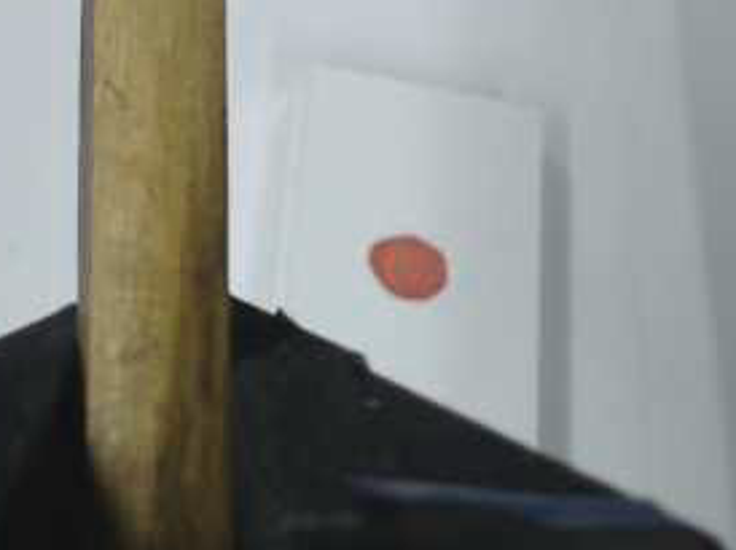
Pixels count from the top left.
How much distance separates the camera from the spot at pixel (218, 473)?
120 millimeters
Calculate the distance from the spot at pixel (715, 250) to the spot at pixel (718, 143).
29 millimeters
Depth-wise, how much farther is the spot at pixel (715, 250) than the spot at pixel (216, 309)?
287 millimeters
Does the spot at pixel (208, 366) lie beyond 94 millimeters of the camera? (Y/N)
Y
